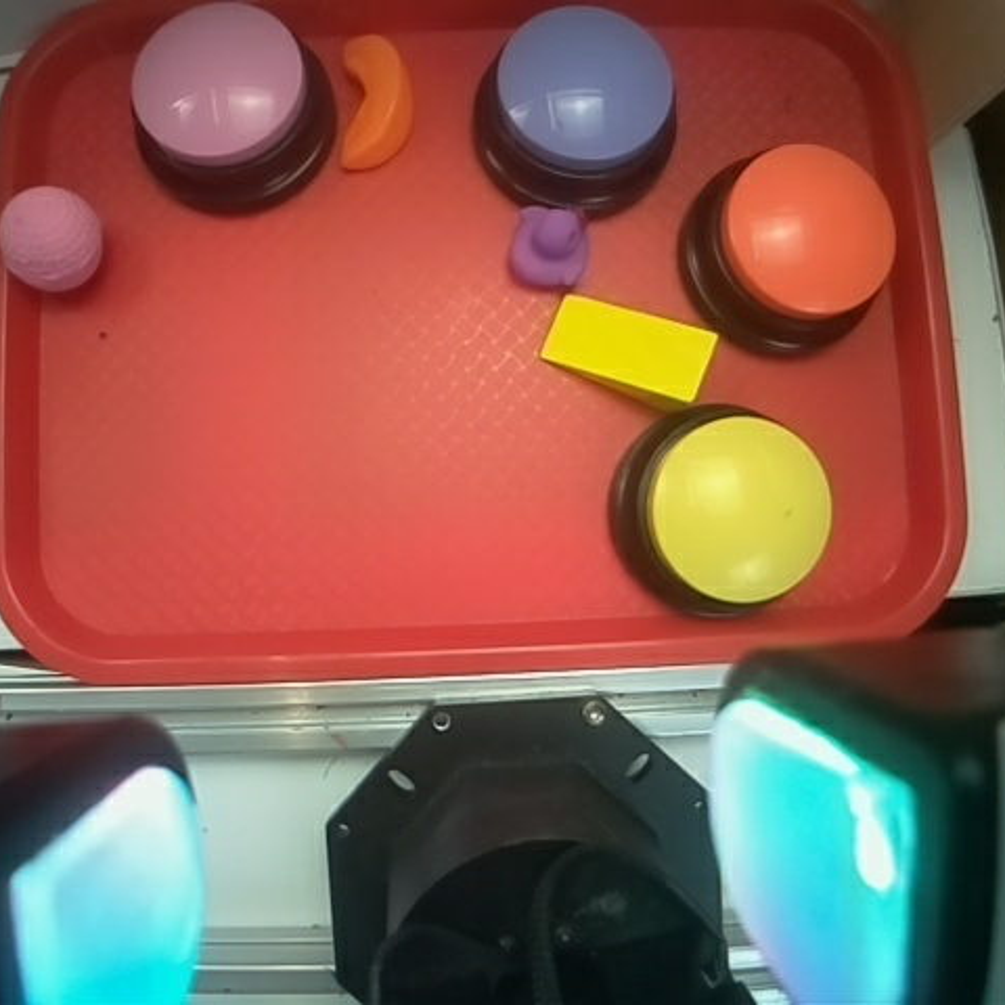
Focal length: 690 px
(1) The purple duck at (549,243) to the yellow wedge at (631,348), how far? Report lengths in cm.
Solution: Approx. 5 centimetres.
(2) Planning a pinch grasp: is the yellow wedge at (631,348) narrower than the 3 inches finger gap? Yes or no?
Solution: Yes.
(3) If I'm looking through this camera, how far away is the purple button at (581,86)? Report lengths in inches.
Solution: Approx. 10 inches.
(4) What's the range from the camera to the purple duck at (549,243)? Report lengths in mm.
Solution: Approx. 271 millimetres.
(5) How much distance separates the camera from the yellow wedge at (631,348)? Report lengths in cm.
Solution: Approx. 28 centimetres.
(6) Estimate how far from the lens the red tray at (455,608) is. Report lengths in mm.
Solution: Approx. 286 millimetres.
